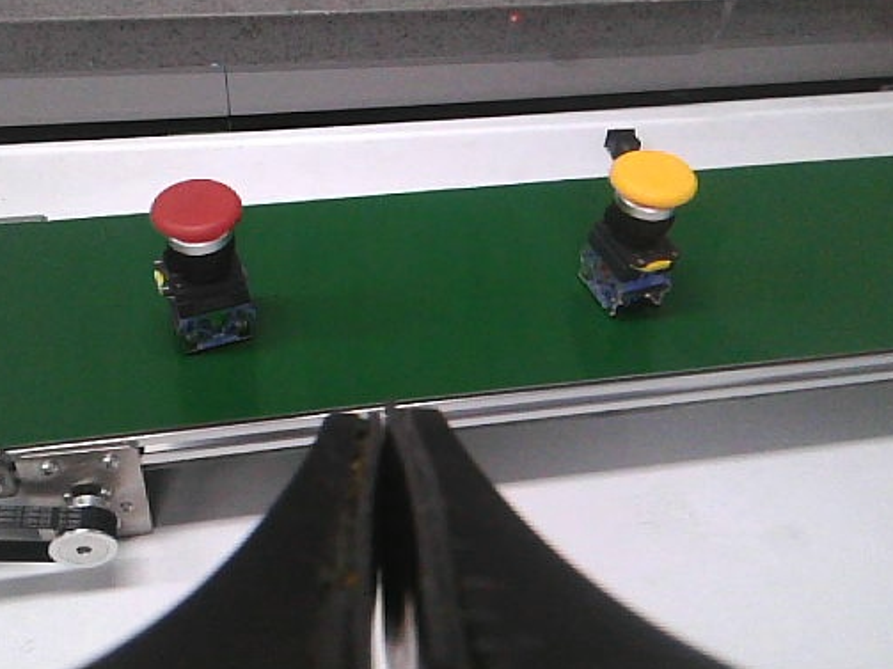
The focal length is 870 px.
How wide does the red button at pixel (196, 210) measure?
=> 1.4 inches
